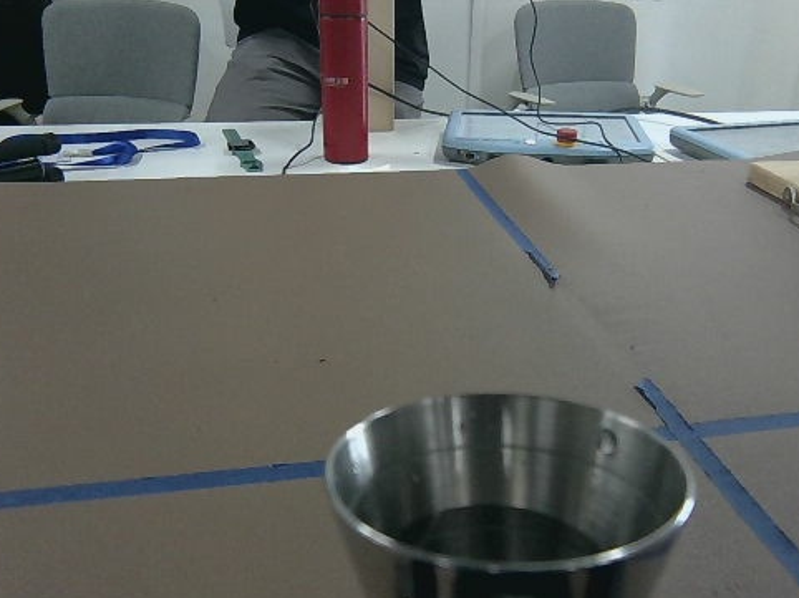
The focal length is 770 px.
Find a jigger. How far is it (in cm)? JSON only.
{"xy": [513, 524], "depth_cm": 15.5}
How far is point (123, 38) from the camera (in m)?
1.993
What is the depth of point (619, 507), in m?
0.151
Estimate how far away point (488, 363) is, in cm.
37.2
